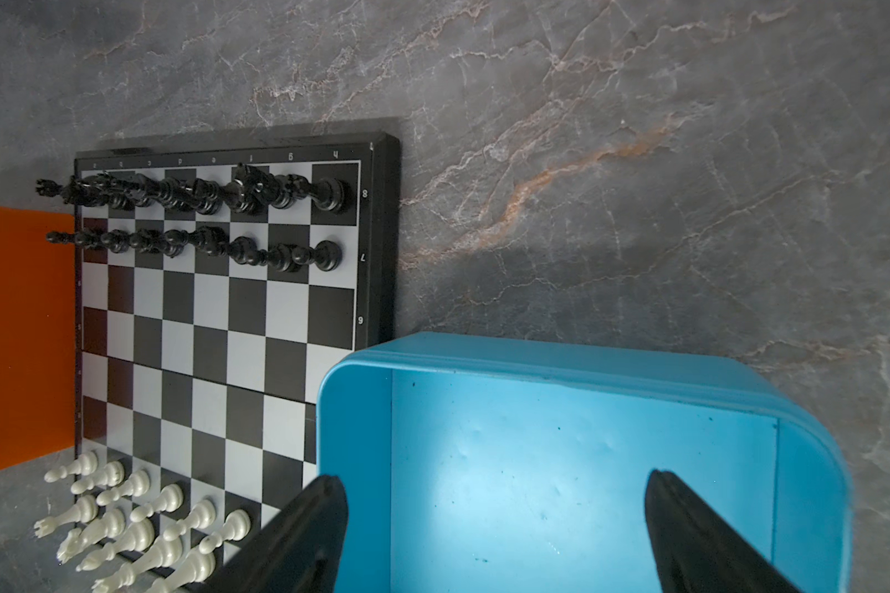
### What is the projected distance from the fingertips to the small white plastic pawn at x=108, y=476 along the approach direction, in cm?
Approximately 12.0cm

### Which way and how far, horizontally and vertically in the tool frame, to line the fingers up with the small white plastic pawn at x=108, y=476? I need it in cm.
27.4cm to the left, then 15.0cm down

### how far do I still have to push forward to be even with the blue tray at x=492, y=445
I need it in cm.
Approximately 7.4cm

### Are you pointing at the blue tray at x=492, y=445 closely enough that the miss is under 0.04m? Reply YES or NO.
NO

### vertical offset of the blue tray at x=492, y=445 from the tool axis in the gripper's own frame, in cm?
7.1cm down

